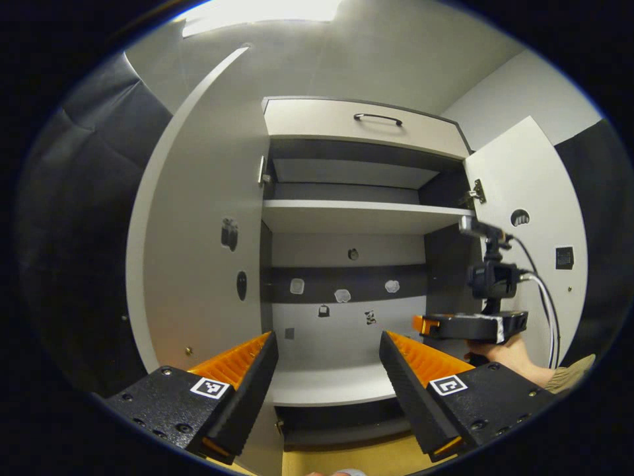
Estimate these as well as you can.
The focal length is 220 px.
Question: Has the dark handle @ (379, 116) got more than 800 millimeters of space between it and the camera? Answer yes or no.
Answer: no

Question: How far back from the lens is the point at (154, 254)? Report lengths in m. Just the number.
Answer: 0.09

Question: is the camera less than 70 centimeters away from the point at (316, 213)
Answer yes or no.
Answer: yes

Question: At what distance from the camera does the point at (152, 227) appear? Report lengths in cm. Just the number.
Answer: 8

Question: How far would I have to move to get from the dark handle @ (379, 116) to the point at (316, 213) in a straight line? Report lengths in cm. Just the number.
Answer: 30

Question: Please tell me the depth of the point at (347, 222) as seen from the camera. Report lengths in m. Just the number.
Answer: 0.49

